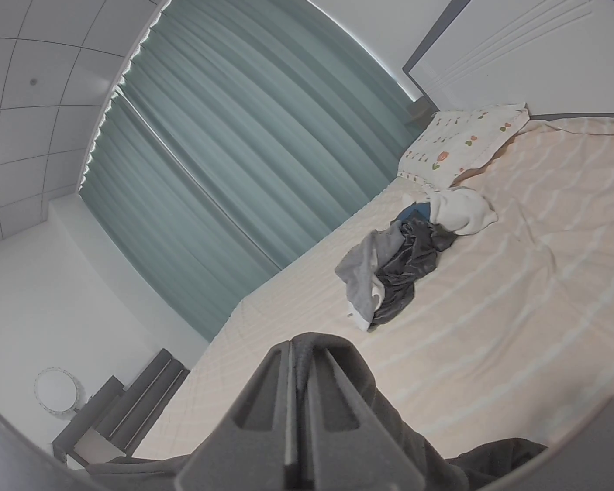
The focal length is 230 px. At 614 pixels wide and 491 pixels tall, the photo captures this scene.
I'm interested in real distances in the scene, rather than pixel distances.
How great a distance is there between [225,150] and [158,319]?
2.18m

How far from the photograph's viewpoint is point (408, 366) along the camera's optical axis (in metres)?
0.36

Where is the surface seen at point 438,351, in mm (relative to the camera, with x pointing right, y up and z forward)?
(223, -182, 341)

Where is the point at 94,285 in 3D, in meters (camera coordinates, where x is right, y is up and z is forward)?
(-2.597, -0.549, 2.096)

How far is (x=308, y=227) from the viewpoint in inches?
73.63

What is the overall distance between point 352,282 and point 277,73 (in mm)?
1608

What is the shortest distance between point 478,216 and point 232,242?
76.54 inches

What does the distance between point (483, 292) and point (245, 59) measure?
1980mm

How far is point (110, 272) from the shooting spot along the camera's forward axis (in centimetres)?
218.5

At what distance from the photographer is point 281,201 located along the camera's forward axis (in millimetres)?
1814

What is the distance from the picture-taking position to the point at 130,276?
2380 millimetres

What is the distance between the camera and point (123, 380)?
1.91 meters

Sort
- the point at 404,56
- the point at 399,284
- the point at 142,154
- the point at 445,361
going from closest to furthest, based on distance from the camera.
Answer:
the point at 445,361, the point at 399,284, the point at 404,56, the point at 142,154

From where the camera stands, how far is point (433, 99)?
1.01m

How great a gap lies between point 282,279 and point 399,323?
1.08m

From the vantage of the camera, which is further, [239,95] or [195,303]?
[195,303]

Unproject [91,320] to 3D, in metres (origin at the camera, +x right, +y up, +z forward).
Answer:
(-2.534, -0.959, 1.956)

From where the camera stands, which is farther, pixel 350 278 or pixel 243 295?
pixel 243 295

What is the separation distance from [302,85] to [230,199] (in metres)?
1.10

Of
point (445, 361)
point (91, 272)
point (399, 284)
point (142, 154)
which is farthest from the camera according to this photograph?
point (91, 272)

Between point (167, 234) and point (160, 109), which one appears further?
point (167, 234)

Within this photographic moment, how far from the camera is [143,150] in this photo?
5.909ft

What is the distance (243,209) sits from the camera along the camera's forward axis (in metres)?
1.90
